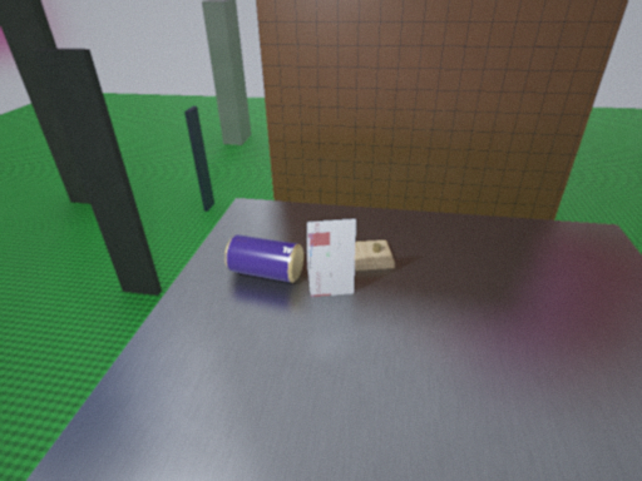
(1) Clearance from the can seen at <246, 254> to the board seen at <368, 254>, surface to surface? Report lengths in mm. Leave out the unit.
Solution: 92
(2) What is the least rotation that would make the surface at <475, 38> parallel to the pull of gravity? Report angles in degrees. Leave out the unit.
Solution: 0
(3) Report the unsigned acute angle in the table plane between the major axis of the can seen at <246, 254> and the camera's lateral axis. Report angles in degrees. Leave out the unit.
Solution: 17
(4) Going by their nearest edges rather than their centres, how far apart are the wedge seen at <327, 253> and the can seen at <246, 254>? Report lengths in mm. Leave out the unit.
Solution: 10
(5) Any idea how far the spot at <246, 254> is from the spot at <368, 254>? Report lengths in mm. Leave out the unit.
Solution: 220
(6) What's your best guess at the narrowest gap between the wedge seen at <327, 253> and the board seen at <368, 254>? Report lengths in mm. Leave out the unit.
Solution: 14
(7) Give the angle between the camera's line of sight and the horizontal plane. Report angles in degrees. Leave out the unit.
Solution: 34
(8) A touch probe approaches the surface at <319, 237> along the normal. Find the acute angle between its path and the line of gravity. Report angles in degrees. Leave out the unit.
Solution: 90
